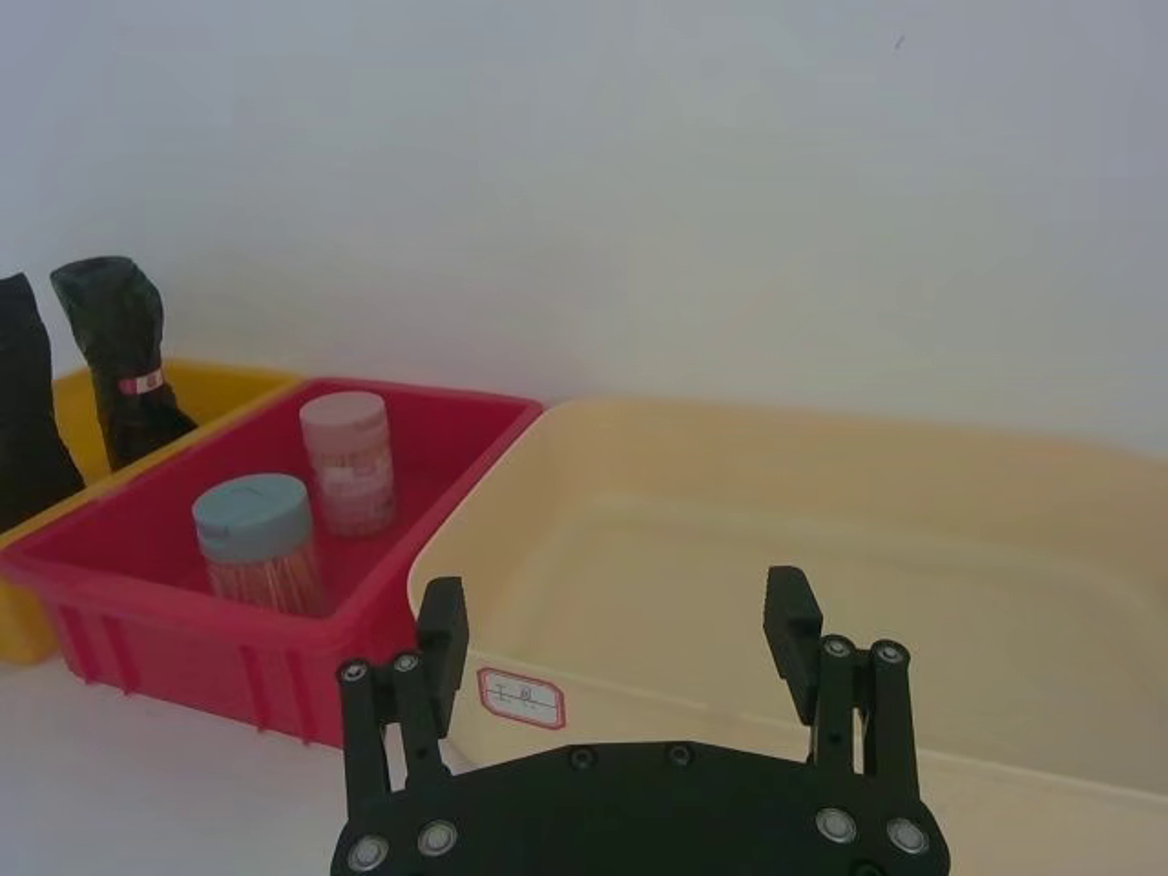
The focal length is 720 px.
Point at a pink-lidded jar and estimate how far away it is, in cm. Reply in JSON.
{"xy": [342, 424], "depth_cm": 41.4}
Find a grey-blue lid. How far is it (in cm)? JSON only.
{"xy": [252, 519], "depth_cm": 31.7}
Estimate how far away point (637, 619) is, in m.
0.388
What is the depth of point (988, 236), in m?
0.369
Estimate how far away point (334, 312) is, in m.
0.509
